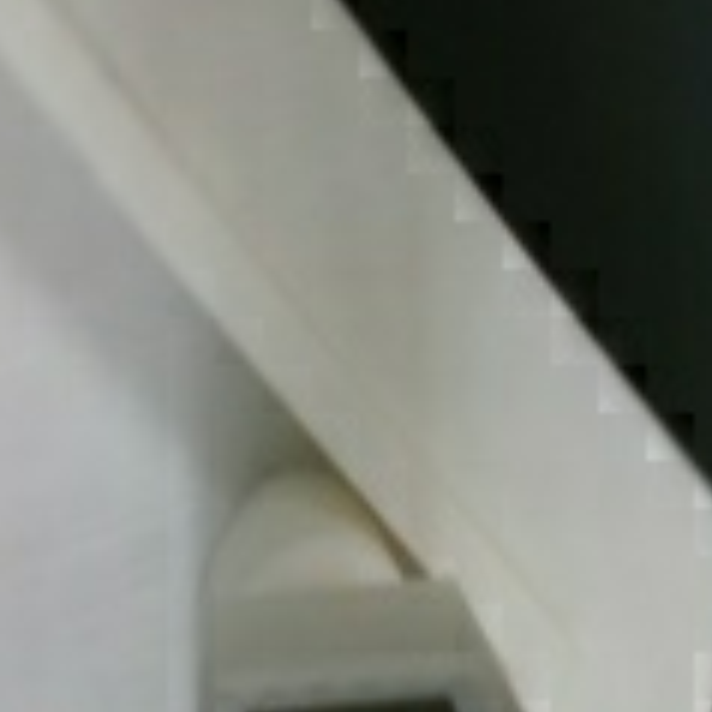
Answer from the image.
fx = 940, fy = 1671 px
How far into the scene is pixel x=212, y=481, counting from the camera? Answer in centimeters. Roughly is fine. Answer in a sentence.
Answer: Relative to the camera, pixel x=212, y=481 sits at a depth of 14 centimeters.
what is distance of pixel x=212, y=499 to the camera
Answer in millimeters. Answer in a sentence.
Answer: In this image, the depth of pixel x=212, y=499 is roughly 144 millimeters.
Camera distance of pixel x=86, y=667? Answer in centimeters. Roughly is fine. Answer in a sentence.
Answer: In this image, the depth of pixel x=86, y=667 is roughly 14 centimeters.
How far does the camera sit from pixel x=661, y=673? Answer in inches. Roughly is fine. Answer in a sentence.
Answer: Pixel x=661, y=673 appears at a camera distance of 5 inches.
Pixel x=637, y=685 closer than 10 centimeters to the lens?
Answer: No.
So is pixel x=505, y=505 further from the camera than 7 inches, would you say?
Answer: No.
